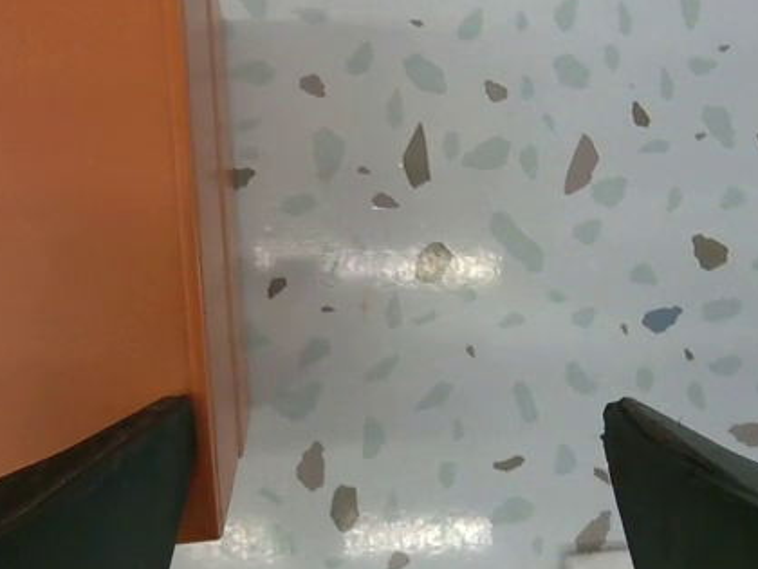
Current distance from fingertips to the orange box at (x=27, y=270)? 3.3 inches
